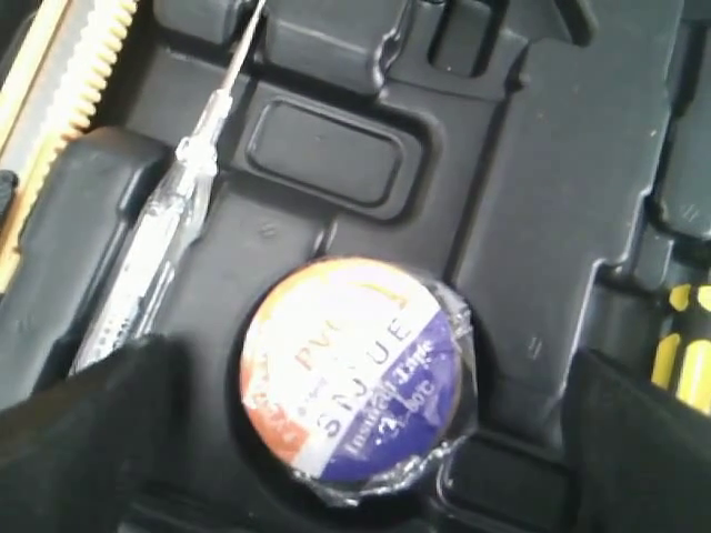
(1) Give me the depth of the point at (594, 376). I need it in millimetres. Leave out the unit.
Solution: 106
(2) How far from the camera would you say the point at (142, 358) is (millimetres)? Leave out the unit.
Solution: 105
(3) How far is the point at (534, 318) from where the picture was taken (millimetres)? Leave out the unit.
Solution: 123
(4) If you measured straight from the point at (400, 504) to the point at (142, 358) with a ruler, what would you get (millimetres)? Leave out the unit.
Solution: 65
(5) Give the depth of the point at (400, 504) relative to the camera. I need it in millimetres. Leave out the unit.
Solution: 123
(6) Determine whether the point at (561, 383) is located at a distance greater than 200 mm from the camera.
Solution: No
